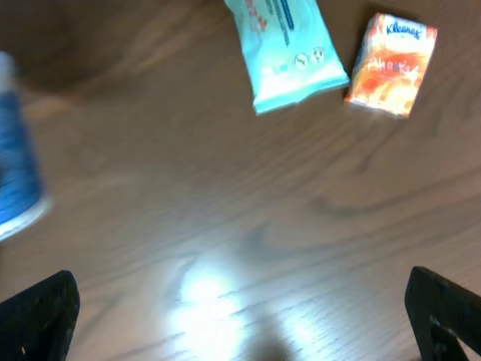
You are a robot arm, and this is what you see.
Which direction, as seen by the camera, would carry the teal wipes pack away from the packet at (398, 44) rather than toward it: left or right? Answer: left
Placing cropped thumbnails of the packet at (398, 44) and the teal wipes pack side by side in their original left-to-right order, which would be at the left end, the teal wipes pack or the packet at (398, 44)? Answer: the teal wipes pack
